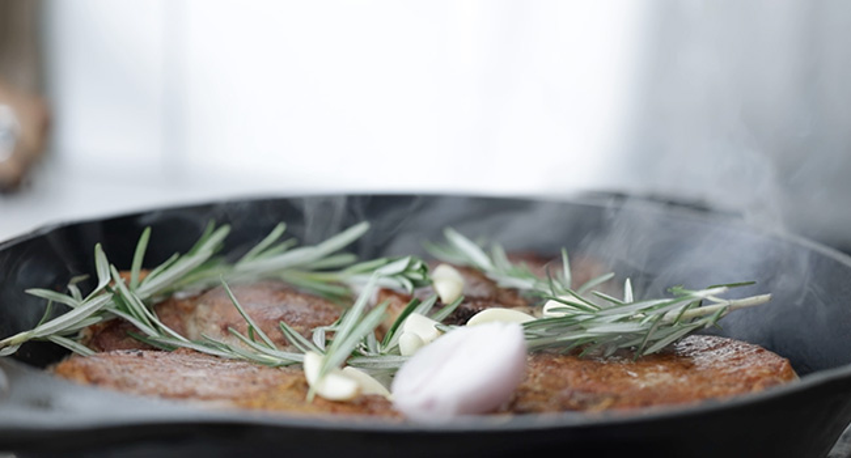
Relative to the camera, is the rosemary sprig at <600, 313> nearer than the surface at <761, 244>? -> yep
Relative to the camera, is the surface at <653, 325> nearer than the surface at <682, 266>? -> yep
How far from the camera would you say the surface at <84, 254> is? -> ~46.1 centimeters
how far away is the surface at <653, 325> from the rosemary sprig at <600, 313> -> ~1.6 centimeters
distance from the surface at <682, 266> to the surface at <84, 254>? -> ~22.8 centimeters
